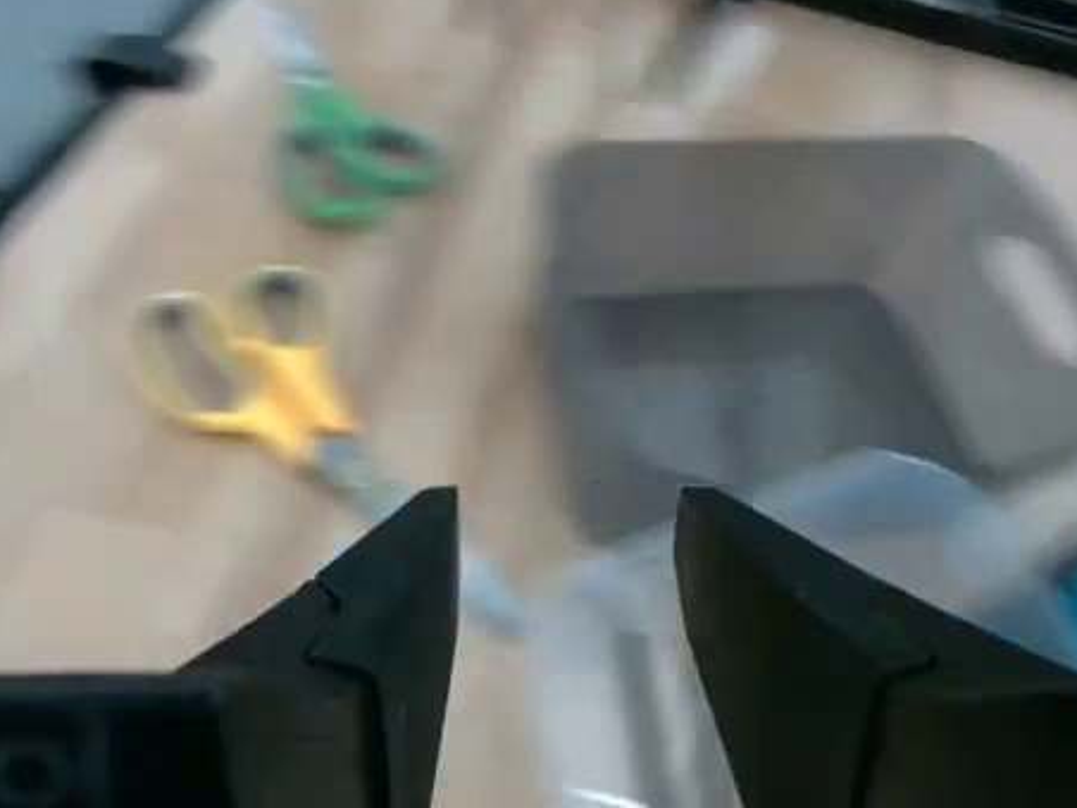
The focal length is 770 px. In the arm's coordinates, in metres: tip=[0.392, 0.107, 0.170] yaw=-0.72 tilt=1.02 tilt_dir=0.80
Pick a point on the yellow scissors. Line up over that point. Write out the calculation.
Yellow scissors: pixel (229, 356)
Going straight down, the gripper lands at: (475, 759)
Error right in the picture ~ -0.101 m
Error up in the picture ~ 0.144 m
Picture right, in the arm's axes = (cos(yaw), sin(yaw)) = (cos(-0.72), sin(-0.72)) = (0.752, -0.659)
Picture up, in the arm's axes = (-sin(yaw), cos(yaw)) = (0.659, 0.752)
Move = error right * picture right + error up * picture up = -0.101 * (0.752, -0.659) + 0.144 * (0.659, 0.752) = (0.019, 0.175) m
Target = tip + move = (0.392, 0.107) + (0.019, 0.175) = (0.411, 0.282) m
Length of the move = sqrt(0.019**2 + 0.175**2) = 0.176 m
Lined up to begin with (within 0.02 m)? 0.176 >= 0.02, so no
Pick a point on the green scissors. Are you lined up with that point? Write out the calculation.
Green scissors: pixel (356, 160)
Going straight down, the gripper lands at: (475, 759)
Error right in the picture ~ -0.063 m
Error up in the picture ~ 0.255 m
Picture right, in the arm's axes = (cos(yaw), sin(yaw)) = (cos(-0.72), sin(-0.72)) = (0.752, -0.659)
Picture up, in the arm's axes = (-sin(yaw), cos(yaw)) = (0.659, 0.752)
Move = error right * picture right + error up * picture up = -0.063 * (0.752, -0.659) + 0.255 * (0.659, 0.752) = (0.121, 0.233) m
Target = tip + move = (0.392, 0.107) + (0.121, 0.233) = (0.513, 0.340) m
Length of the move = sqrt(0.121**2 + 0.233**2) = 0.263 m
Lined up (within 0.02 m)? 0.263 >= 0.02, so no
